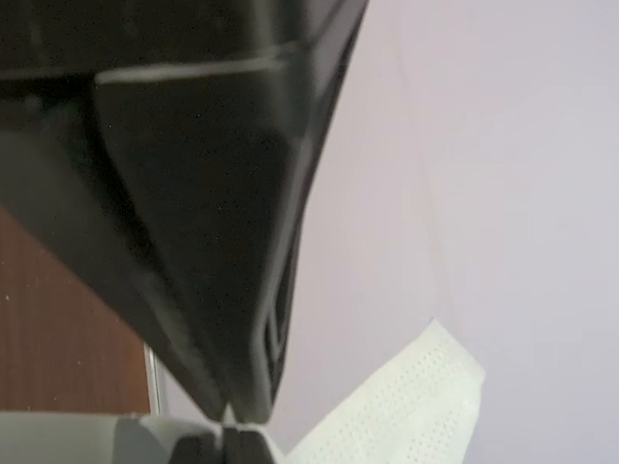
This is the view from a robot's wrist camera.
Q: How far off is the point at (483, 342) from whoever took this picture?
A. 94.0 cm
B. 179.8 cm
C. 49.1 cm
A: C. 49.1 cm
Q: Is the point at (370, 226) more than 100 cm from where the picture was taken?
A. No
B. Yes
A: A. No
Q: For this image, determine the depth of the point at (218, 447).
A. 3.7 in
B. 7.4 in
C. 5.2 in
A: A. 3.7 in
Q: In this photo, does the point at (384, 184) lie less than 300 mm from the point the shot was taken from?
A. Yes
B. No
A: B. No
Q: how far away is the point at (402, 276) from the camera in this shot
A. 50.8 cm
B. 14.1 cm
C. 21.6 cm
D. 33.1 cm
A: A. 50.8 cm
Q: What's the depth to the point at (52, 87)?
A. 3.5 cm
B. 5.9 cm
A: B. 5.9 cm
